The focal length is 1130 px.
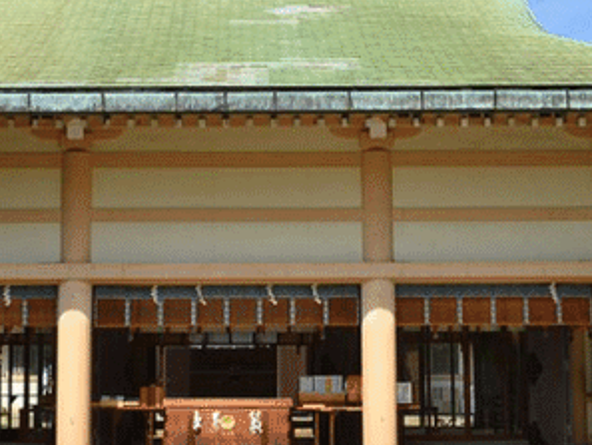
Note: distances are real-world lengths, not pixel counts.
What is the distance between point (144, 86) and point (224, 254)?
2599 millimetres

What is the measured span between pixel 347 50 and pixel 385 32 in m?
1.38

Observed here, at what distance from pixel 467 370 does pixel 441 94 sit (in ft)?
24.3

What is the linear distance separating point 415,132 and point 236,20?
4512 millimetres

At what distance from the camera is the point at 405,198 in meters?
15.7

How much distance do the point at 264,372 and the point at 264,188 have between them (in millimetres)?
4648

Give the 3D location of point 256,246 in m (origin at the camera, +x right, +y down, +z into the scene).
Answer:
(-0.56, 0.33, 15.61)

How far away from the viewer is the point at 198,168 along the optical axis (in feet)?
51.6

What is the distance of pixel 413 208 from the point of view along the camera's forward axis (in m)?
15.7

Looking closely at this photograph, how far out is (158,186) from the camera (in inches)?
617

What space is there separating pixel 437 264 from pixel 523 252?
48.5 inches

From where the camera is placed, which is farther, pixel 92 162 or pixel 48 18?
pixel 48 18

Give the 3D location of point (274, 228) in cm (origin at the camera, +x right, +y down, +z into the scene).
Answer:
(-31, 8, 1566)

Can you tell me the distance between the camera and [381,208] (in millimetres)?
15575

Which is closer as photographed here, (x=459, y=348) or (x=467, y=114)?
(x=467, y=114)

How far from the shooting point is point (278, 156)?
15.8 meters

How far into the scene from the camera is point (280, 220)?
1566cm

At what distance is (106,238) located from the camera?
612 inches

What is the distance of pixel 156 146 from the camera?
1573 centimetres

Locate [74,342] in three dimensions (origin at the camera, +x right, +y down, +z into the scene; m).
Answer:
(-3.01, 1.62, 15.18)

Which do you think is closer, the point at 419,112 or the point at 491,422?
the point at 419,112
